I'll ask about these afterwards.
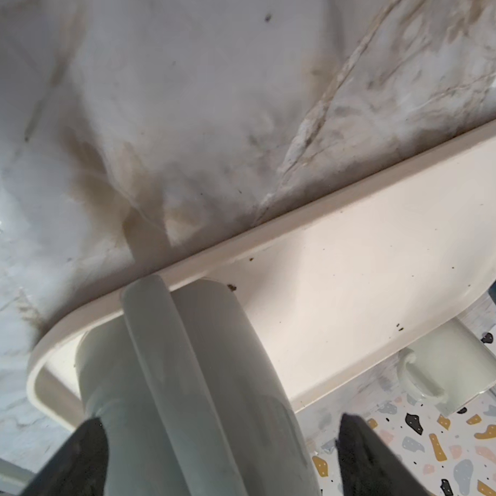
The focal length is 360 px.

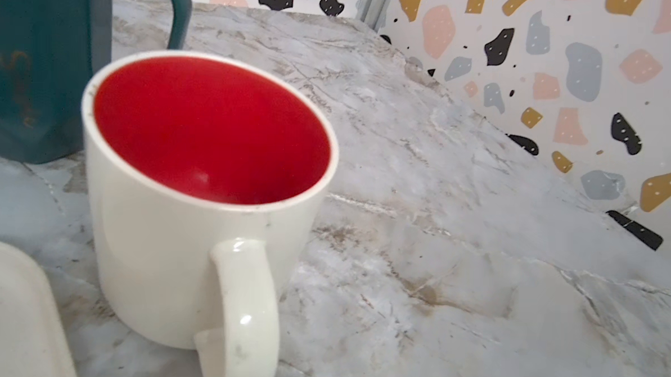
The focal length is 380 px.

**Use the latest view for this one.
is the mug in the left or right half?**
Left

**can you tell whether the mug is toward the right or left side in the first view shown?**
Right

